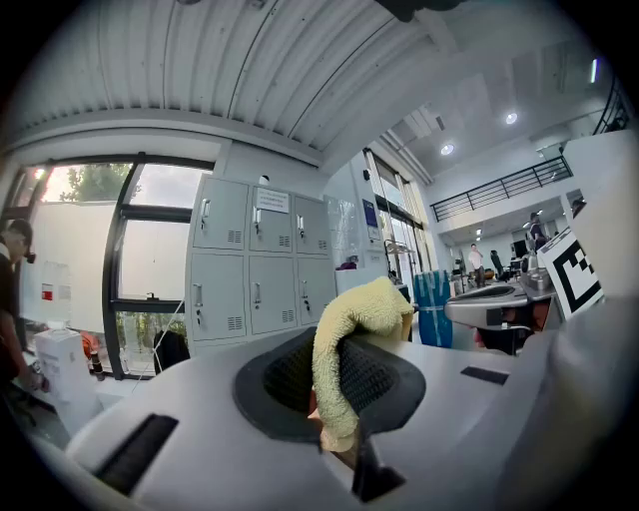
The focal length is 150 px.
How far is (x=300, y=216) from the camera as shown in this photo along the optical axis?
1017 millimetres

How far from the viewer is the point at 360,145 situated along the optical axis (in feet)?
4.852

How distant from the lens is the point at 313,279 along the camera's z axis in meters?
0.971

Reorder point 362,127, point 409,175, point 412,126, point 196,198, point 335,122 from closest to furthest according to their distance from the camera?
1. point 196,198
2. point 362,127
3. point 335,122
4. point 412,126
5. point 409,175

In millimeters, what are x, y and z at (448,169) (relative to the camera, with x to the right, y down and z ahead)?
(5439, -3698, 4796)

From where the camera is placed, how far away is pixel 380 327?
3.75 inches

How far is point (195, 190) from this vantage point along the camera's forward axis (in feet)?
3.794

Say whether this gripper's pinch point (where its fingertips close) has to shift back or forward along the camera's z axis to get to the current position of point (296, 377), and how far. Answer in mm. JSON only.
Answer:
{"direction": "back", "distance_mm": 34}

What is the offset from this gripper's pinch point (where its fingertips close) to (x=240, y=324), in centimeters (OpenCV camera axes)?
(-41.5, 29.6, 55.5)

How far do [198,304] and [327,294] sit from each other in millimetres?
763

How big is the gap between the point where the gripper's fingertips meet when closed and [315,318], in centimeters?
88.2

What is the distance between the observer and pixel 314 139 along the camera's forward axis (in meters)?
1.638

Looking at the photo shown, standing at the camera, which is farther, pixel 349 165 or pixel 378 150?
pixel 378 150

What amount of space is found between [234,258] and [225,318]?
0.304m

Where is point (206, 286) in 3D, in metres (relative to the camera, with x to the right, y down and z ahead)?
(-0.549, 0.151, 0.611)

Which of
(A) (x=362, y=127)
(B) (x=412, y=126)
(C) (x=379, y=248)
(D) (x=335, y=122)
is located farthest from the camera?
(B) (x=412, y=126)

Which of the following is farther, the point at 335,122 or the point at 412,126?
the point at 412,126

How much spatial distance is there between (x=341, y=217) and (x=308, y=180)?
79.2 centimetres

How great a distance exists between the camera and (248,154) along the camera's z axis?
134.3 cm

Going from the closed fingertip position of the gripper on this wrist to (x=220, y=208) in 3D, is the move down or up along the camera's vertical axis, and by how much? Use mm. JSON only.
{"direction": "up", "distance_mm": 313}

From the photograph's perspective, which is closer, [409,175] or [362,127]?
[362,127]

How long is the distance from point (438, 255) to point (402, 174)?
11.296 ft

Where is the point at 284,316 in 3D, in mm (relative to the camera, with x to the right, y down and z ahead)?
(-212, 349, 807)

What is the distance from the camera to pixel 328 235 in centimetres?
113.8

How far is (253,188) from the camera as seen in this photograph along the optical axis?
0.853 meters

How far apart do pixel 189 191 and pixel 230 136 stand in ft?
2.306

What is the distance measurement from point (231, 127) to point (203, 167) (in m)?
0.515
